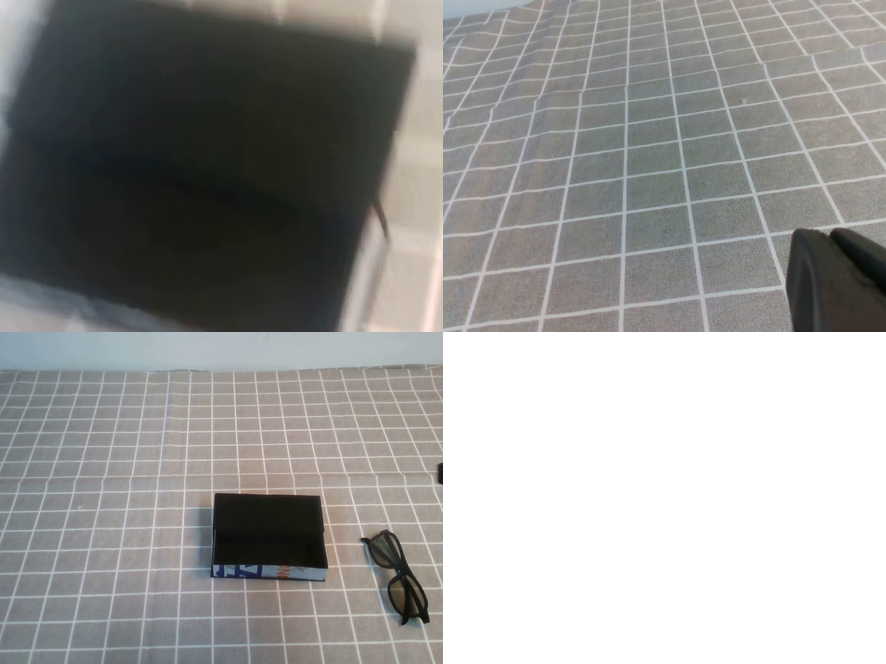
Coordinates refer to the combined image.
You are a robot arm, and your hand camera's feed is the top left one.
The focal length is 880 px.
How broad is the case at (191, 179) (centimeters)? No need to be exact. Answer: 16 cm.
i need the depth for the case at (191, 179)
Use centimeters. No need to be exact. Answer: 35 cm.
